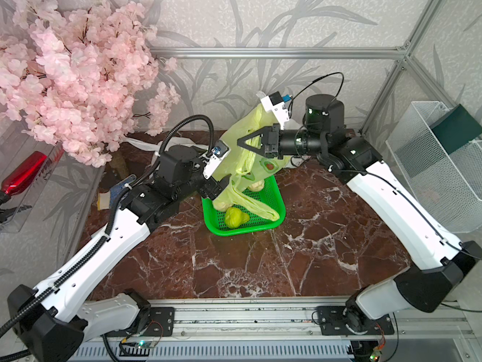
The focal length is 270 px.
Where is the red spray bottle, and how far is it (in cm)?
(23, 174), 64.0 cm
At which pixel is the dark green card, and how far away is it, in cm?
(458, 127), 74.0 cm
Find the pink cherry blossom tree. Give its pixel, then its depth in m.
(71, 77), 0.547 m
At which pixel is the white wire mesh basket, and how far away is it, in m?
(465, 185), 0.612 m
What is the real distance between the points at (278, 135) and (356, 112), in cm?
81.8
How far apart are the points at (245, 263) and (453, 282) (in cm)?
56.6
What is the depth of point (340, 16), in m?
0.890
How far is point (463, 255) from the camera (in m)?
0.402
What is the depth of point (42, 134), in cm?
56.9
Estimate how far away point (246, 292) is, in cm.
80.1
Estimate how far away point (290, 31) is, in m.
0.931
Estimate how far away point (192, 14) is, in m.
0.878
